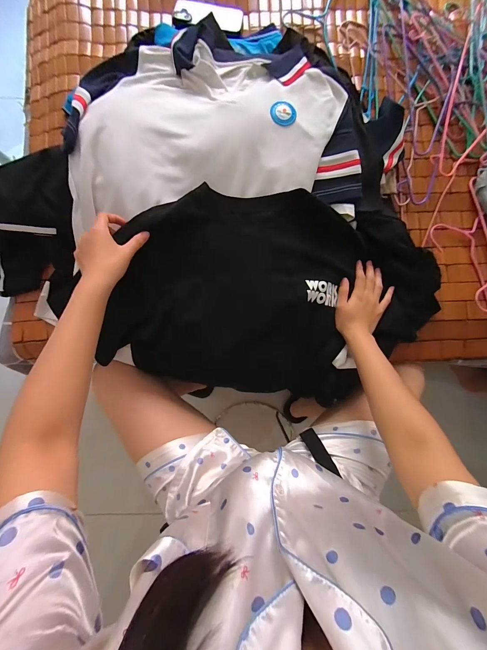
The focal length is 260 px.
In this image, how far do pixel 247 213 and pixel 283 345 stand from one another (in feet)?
0.822

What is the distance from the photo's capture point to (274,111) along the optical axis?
483mm

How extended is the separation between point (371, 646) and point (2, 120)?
1.812 meters

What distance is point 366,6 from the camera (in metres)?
0.591

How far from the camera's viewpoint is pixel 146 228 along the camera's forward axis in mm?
450

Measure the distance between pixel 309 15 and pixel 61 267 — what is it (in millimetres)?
780

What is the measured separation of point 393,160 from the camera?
1.747 feet

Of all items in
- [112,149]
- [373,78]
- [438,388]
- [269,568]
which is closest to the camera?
[269,568]

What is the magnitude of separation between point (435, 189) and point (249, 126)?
42.5 centimetres

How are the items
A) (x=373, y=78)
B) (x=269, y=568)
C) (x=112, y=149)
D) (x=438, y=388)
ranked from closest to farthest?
(x=269, y=568), (x=112, y=149), (x=373, y=78), (x=438, y=388)

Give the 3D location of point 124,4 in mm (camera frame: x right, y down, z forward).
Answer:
(-269, -724, 599)

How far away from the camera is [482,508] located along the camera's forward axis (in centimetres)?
23.6

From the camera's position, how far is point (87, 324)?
0.345 m

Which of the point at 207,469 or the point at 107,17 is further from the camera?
the point at 107,17

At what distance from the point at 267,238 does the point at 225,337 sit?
20.2 centimetres

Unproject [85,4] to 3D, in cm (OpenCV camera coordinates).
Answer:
(-35.1, -71.1, 58.7)

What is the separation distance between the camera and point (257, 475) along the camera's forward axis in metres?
0.326

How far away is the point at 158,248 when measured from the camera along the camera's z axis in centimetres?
46.9

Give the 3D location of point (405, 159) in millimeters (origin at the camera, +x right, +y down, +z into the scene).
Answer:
(349, -357, 570)

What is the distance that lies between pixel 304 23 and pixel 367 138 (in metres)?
0.352

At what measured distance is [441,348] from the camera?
582 mm

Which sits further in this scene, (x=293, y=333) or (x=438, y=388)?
(x=438, y=388)

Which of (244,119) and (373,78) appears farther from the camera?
(373,78)
